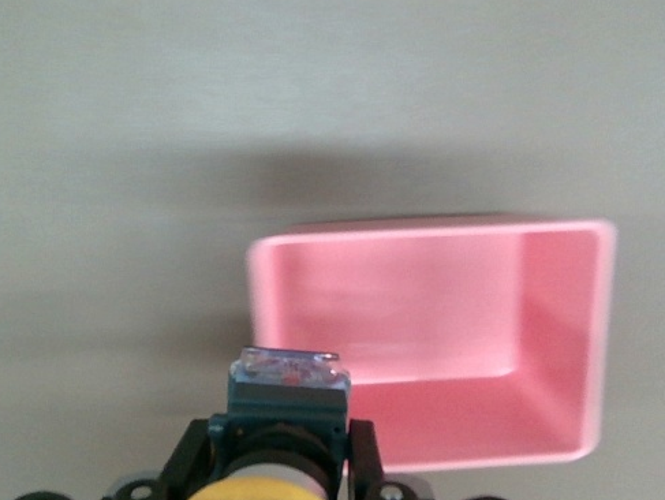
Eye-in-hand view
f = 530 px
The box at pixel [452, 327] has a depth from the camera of 29.4 cm.
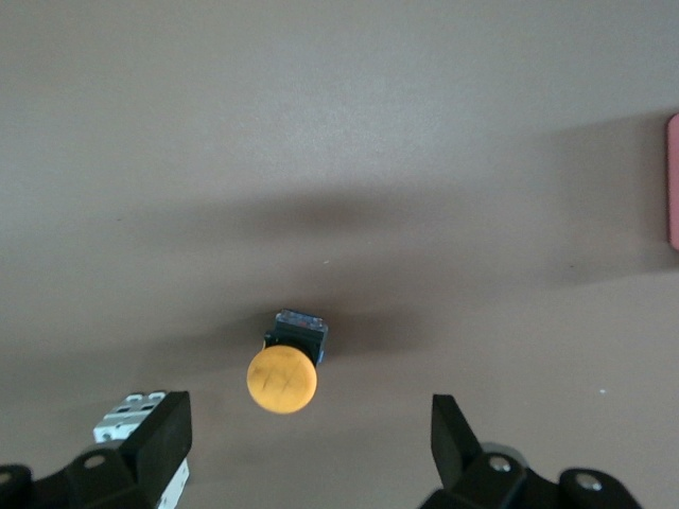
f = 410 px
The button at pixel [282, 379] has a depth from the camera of 22.4 cm.
